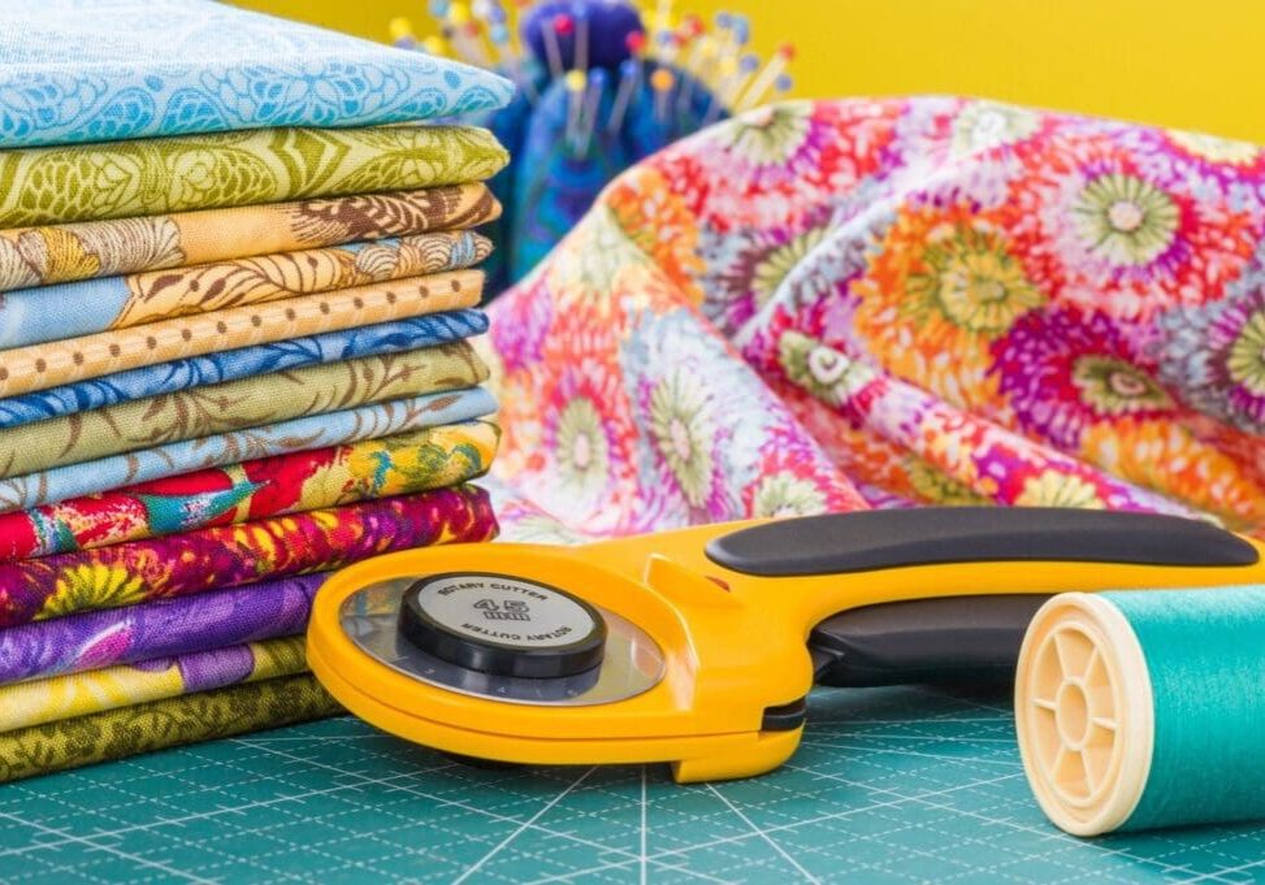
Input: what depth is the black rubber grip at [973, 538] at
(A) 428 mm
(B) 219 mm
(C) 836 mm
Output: (A) 428 mm
